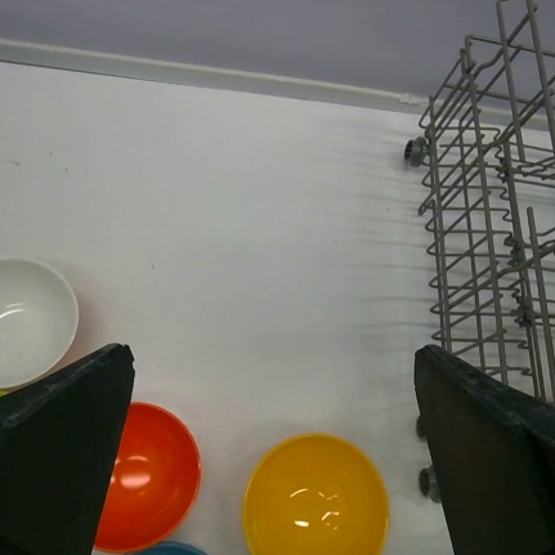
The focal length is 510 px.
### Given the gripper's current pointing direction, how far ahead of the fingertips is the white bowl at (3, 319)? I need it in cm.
18.9 centimeters.

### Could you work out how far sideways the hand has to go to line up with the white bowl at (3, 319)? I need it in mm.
Left by 257 millimeters.

